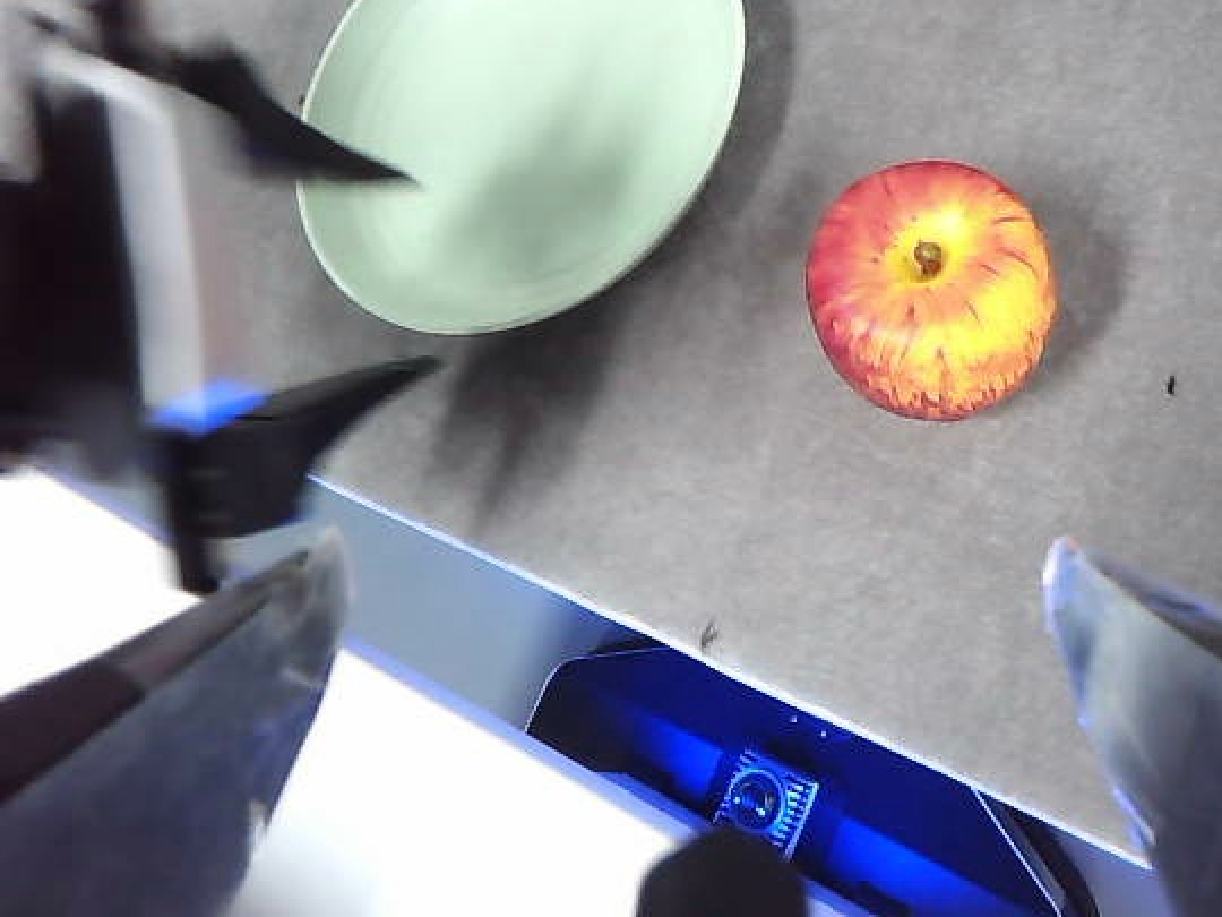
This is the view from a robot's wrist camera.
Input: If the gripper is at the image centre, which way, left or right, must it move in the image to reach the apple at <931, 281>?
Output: right
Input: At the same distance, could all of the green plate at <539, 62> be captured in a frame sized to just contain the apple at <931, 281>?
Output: no
